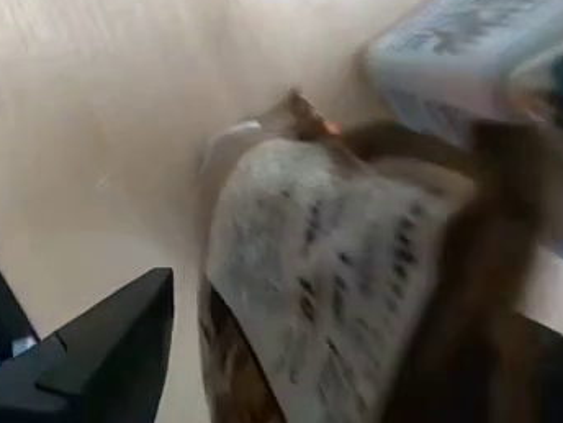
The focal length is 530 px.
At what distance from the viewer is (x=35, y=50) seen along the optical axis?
0.129 meters

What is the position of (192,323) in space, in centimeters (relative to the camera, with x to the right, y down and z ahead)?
(-2.7, 3.3, 15.7)

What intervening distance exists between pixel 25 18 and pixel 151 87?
36 millimetres

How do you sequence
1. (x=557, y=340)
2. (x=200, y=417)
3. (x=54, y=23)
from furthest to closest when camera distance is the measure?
(x=200, y=417) > (x=54, y=23) > (x=557, y=340)

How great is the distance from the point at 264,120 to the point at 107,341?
0.083 m

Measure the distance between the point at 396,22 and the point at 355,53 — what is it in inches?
0.51

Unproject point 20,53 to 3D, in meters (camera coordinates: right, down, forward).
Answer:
(-0.067, -0.040, 0.129)

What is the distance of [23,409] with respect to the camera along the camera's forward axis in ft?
0.152

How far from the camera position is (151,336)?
0.083m

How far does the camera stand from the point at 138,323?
0.077 m

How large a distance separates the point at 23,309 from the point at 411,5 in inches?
5.36

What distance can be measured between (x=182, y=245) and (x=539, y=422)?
102mm

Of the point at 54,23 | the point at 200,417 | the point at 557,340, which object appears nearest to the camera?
the point at 557,340

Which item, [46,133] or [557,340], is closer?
[557,340]

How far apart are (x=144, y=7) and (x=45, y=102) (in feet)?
0.118

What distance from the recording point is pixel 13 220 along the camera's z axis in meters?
0.141

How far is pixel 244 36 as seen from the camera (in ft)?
0.440

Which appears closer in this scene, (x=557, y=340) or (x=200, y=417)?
(x=557, y=340)

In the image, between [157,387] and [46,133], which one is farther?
[46,133]

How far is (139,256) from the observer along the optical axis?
149 mm

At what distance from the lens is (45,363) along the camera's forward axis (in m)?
0.064

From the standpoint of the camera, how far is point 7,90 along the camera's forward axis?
0.431 ft

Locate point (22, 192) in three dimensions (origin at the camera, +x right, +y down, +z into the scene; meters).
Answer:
(-0.071, -0.005, 0.139)
